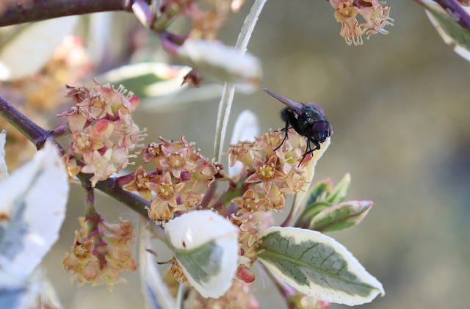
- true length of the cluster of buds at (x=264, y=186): 0.7 inches
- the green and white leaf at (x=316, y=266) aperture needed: 0.3 inches
